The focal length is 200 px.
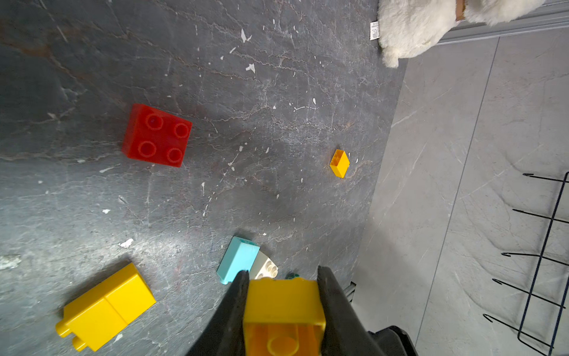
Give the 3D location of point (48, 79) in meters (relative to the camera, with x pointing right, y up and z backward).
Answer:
(-0.121, 0.043, -0.101)

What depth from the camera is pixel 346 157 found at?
0.350 meters

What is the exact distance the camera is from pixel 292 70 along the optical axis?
228 mm

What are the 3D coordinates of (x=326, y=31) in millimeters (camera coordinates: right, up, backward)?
(55, 169, -259)

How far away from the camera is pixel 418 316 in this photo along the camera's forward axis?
52.5 centimetres

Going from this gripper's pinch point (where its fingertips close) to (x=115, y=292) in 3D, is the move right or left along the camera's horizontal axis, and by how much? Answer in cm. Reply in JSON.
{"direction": "left", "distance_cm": 11.0}

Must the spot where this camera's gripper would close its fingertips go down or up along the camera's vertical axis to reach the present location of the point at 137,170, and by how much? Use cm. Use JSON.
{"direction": "up", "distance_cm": 5.1}

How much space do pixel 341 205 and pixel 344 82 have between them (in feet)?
0.736

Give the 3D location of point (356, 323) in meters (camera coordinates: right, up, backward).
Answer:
(0.023, -0.045, -0.062)

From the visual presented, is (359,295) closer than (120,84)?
No

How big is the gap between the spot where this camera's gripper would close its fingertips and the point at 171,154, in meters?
0.103

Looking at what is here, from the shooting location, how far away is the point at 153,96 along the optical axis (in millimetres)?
136

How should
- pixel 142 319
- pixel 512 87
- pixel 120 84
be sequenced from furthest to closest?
pixel 512 87, pixel 142 319, pixel 120 84

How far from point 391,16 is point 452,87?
1.127ft

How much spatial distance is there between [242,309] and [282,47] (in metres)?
0.218

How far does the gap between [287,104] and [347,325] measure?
0.210 metres

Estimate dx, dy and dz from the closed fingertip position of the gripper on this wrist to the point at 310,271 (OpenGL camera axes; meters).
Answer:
(0.050, -0.127, -0.277)

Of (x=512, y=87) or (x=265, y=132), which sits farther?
(x=512, y=87)

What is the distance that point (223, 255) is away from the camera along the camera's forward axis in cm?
21.0

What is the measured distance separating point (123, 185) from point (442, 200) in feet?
2.165

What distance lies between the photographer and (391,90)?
499 mm

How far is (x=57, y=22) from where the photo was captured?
100 millimetres

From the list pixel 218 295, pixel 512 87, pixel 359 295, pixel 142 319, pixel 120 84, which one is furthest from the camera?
pixel 359 295

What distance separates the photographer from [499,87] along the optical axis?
484 mm

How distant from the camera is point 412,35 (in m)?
0.338

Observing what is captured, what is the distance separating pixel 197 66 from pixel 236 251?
16.2 cm

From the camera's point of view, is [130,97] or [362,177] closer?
[130,97]
